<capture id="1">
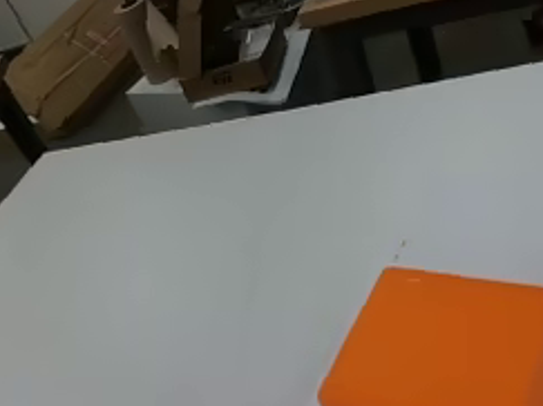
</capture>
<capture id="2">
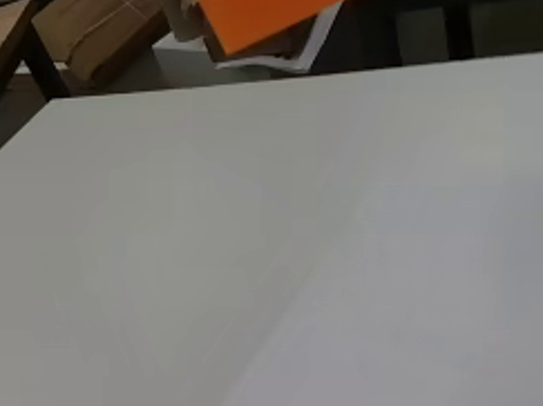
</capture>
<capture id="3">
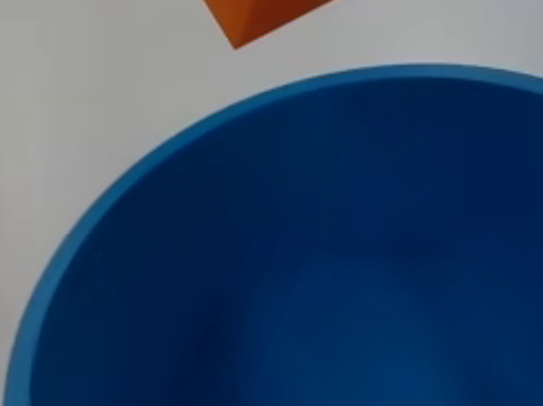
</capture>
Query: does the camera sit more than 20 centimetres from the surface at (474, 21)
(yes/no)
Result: yes
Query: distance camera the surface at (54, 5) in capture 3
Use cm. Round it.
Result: 50 centimetres
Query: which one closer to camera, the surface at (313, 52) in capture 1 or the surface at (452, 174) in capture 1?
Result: the surface at (452, 174) in capture 1
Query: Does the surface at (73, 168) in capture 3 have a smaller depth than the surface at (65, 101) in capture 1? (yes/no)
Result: yes
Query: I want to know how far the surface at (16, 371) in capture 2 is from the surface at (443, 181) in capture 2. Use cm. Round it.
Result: 31 centimetres
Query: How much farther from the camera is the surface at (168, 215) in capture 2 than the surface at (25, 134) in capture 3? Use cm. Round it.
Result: 12 centimetres
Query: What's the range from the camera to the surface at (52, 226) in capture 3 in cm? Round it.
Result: 34 centimetres
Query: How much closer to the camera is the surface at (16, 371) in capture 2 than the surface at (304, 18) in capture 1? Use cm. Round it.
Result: 70 centimetres
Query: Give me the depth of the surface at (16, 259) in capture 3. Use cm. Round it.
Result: 33 centimetres
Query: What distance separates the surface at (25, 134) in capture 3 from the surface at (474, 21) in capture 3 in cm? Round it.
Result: 26 centimetres
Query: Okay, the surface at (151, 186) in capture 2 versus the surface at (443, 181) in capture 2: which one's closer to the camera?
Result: the surface at (443, 181) in capture 2
